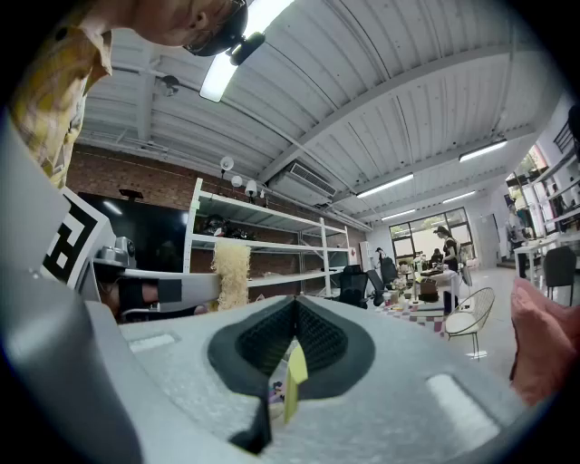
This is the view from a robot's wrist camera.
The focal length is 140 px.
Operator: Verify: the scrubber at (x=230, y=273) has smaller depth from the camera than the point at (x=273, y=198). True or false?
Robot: True.
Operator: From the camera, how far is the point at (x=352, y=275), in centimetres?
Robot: 216.6 centimetres.
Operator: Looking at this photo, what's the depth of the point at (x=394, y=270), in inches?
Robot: 119.2 inches.
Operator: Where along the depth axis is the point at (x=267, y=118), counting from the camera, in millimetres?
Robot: 1477 millimetres.
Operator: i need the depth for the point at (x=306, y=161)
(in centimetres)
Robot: 231.9 centimetres.
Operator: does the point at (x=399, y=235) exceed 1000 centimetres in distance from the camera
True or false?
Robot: False.
